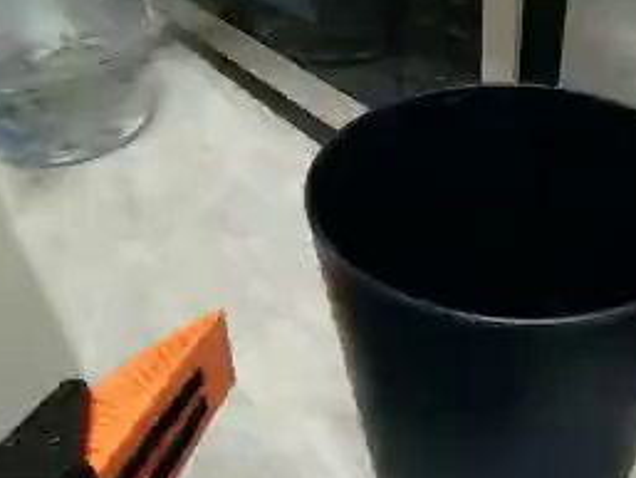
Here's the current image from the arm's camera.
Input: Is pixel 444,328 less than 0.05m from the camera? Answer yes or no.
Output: No.
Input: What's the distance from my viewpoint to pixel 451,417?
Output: 0.107m.
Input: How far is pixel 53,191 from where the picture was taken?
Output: 0.457m.
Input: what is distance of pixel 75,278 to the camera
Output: 0.380m.
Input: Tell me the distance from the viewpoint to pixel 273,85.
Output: 0.481m.
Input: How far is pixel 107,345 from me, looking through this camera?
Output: 0.334m.
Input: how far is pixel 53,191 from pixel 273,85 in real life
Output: 0.170m.
